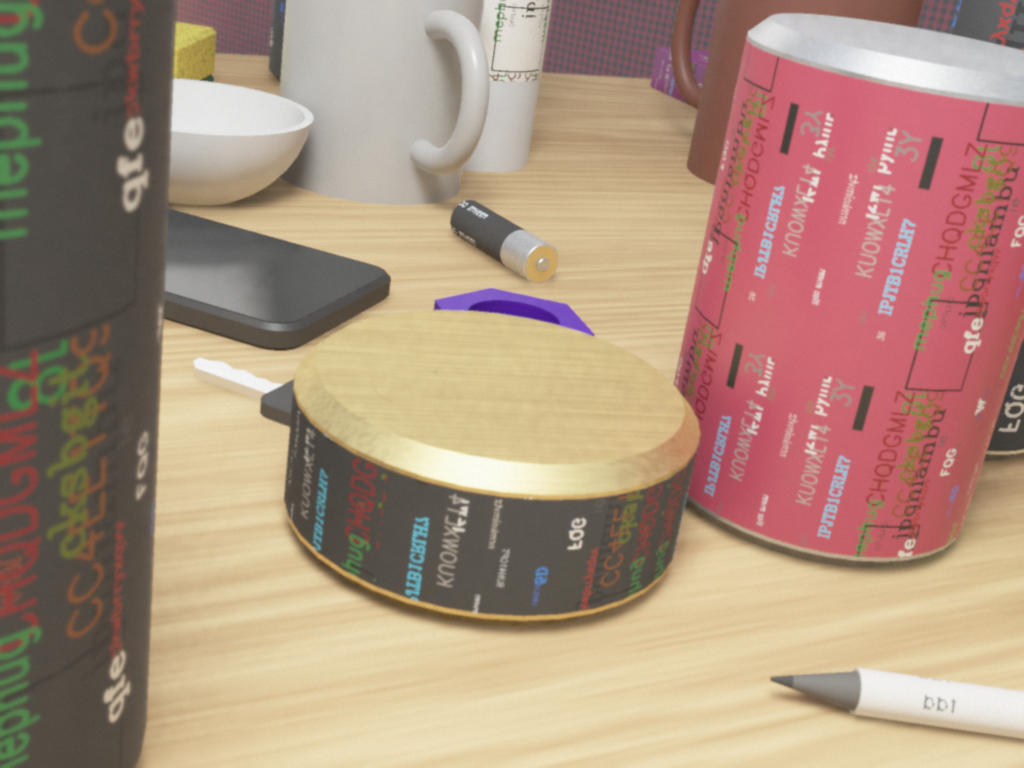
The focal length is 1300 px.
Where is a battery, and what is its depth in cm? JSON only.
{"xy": [505, 241], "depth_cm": 44.3}
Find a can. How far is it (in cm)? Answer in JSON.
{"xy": [857, 288], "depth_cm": 26.2}
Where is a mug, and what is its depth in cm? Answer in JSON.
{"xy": [386, 96], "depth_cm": 48.4}
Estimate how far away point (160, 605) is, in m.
0.238
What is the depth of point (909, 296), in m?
0.260
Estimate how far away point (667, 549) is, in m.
0.262
